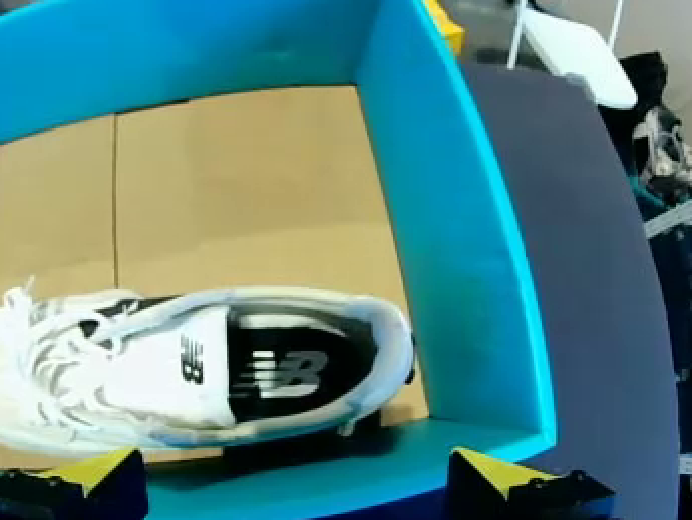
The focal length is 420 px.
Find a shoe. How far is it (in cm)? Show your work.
Pixel: (221, 368)
Endpoints: (183, 296), (183, 446)
Apparent span = 446 - 296 = 150 px
Actual span ≈ 6.8 cm
Distance from the camera = focal length * actual span / apparent span = 420 * 6.8 / 150 = 19.0 cm
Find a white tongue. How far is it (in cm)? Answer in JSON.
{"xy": [169, 374], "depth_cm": 18.1}
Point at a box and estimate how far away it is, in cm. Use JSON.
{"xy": [173, 37], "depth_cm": 24.8}
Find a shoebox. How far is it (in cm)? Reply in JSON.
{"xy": [243, 179], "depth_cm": 31.2}
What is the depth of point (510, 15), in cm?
148.3
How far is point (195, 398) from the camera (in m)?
0.18
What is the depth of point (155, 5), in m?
0.21
